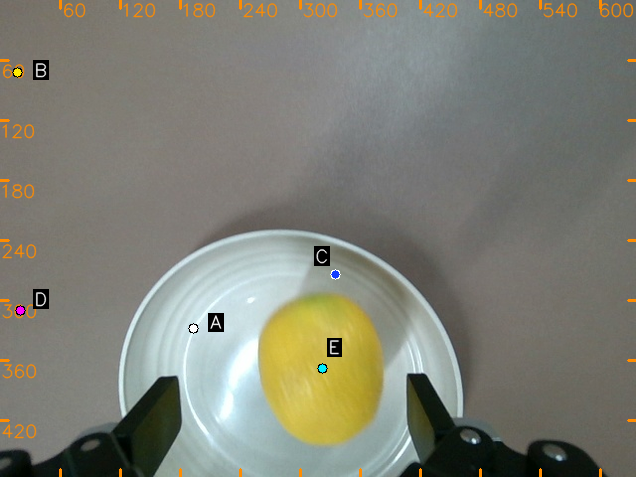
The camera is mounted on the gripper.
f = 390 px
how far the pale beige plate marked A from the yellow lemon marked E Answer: My estimate is 4.0 inches.
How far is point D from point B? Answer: ~6.3 inches
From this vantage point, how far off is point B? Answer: Estimated at 9.6 inches.
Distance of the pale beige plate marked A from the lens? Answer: I'd say 9.6 inches.
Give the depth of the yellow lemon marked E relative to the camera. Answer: Maybe 7.3 inches.
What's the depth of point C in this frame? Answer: I'd say 8.9 inches.
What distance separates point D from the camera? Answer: Roughly 10.4 inches.
